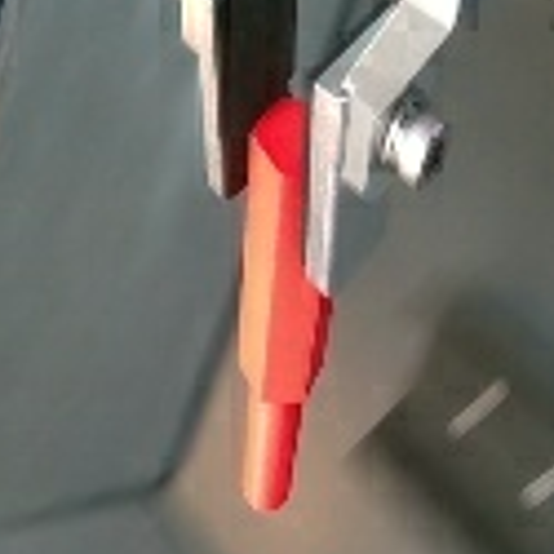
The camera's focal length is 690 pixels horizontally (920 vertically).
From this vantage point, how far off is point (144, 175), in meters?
0.504 m
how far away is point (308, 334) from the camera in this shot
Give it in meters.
0.164 m
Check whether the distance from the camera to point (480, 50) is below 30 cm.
No
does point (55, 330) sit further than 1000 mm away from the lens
No
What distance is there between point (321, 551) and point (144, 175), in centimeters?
23.7 cm
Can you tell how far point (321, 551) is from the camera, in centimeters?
46.3 cm
